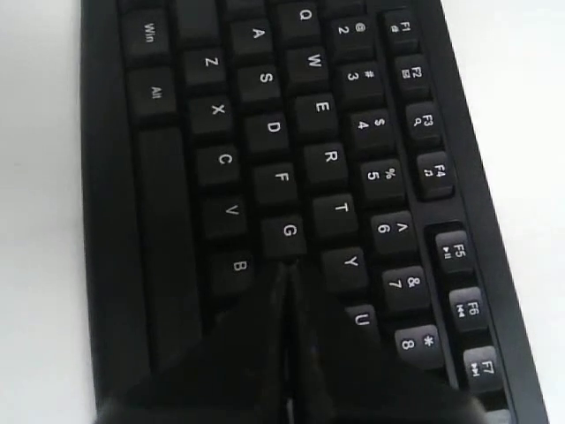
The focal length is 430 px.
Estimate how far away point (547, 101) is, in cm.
18.5
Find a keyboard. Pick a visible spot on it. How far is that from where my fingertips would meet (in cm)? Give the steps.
Where the fingertips would meet: pixel (287, 316), depth ~ 12.0 cm
Keyboard: pixel (266, 132), depth ~ 15.7 cm
Forward = object depth - fingertip depth = 15.7 - 12.0 = 3.7 cm
Right of the fingertips ~ -0.7 cm
Down from the fingertips ~ -5.6 cm
Total distance = sqrt(forward**2 + right**2 + down**2) = sqrt(3.7**2 + (-0.7)**2 + (-5.6)**2) = 6.7 cm
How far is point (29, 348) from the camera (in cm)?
15.7
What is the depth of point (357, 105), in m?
0.16
